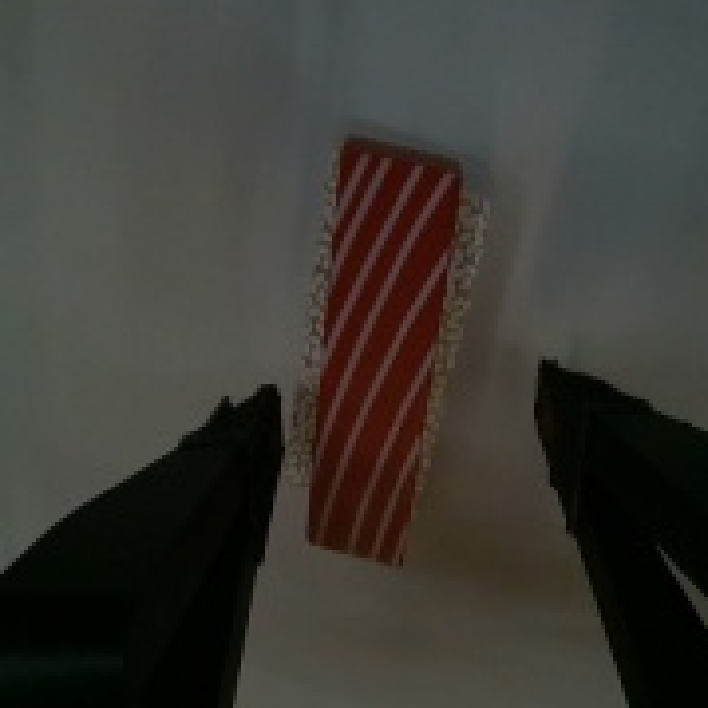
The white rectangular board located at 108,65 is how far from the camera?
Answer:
Around 17.7cm.
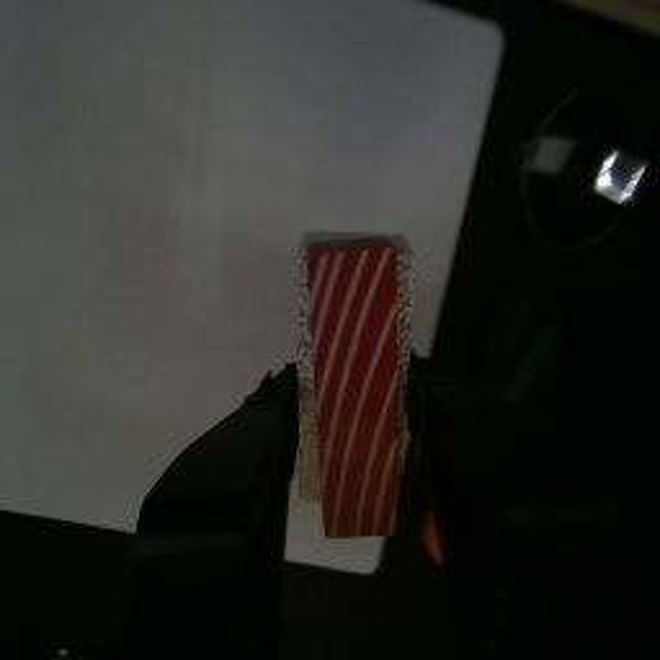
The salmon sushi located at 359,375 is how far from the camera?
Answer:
Around 12.6cm.
